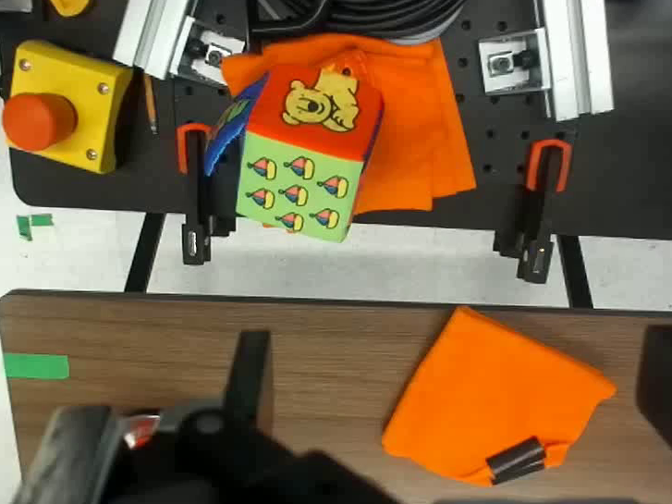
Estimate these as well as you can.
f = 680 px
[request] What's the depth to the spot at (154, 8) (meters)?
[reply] roughly 0.473 meters
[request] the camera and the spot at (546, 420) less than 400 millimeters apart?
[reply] no
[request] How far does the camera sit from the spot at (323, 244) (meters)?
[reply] roughly 1.267 meters
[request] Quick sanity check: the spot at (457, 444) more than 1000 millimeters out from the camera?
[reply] no
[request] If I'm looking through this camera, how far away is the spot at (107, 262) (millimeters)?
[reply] roughly 1318 millimeters
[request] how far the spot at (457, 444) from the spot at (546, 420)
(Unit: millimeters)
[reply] roughly 80 millimeters
